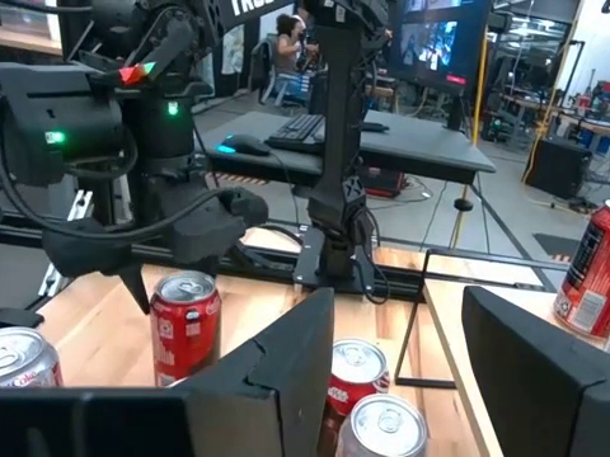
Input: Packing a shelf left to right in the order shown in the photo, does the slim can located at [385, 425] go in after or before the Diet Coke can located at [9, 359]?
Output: After.
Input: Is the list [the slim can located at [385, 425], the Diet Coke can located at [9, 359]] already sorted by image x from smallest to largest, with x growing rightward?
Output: No.
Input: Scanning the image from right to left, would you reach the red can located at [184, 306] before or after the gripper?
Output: After.
